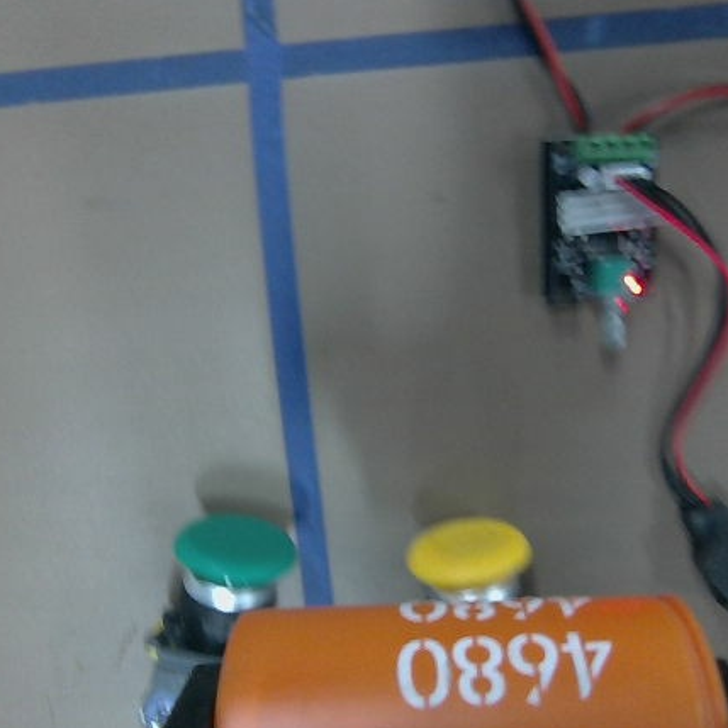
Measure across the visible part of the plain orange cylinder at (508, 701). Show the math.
True size ≈ 7.1 cm
Edges: (218, 701), (725, 701)
Size in pixels = 725 - 218 = 507 px
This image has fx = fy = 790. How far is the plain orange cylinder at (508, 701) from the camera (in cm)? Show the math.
Distance from the camera = focal length × true size / size in pixels = 790 × 7.1 / 507 = 11.1 cm
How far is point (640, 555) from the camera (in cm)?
27.3
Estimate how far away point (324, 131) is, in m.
0.245
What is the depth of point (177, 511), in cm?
26.9
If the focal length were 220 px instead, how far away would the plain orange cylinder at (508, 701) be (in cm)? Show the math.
Distance from the camera = focal length × true size / size in pixels = 220 × 7.1 / 507 = 3.1 cm
